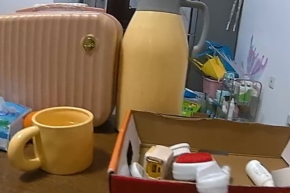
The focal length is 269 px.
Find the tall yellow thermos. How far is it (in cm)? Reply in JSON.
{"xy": [155, 58], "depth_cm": 48.6}
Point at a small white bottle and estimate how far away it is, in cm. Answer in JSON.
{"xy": [258, 172], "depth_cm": 39.5}
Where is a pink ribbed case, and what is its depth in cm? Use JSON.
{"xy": [46, 66], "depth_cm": 47.4}
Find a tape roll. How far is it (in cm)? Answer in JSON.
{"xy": [288, 176], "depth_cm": 32.7}
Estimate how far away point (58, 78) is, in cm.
48.5
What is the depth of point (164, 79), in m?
0.506
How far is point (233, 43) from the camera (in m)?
2.927
